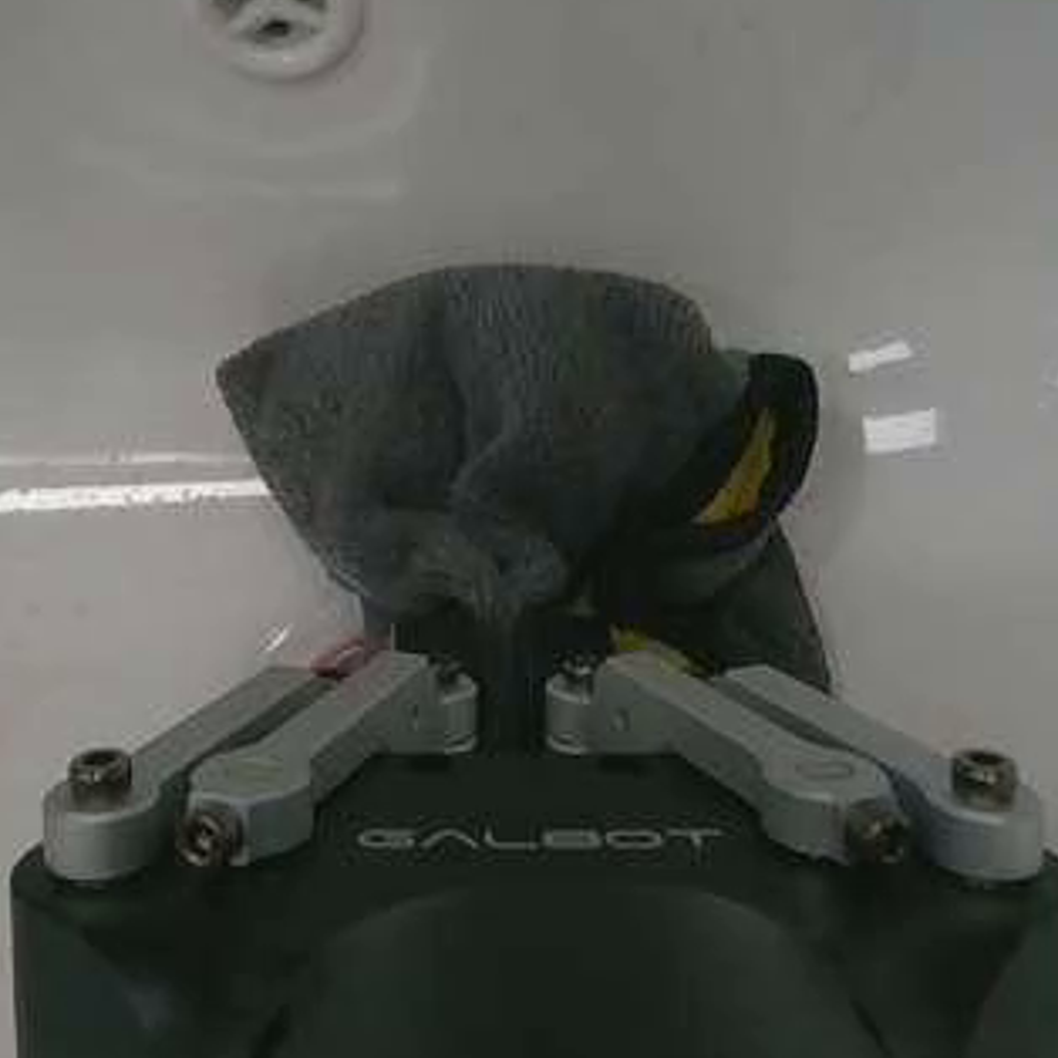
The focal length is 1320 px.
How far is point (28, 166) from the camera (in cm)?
23.3
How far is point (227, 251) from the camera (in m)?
0.240
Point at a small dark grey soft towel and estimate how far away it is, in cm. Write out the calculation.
Pixel: (456, 429)
Opposite edges: (325, 562), (580, 270)
Apparent size = √((580 − 325)² + (562 − 270)²) = 388 px
True size ≈ 6.2 cm
Depth = focal length × true size / apparent size = 1320 × 6.2 / 388 = 21.1 cm
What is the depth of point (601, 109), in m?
0.214
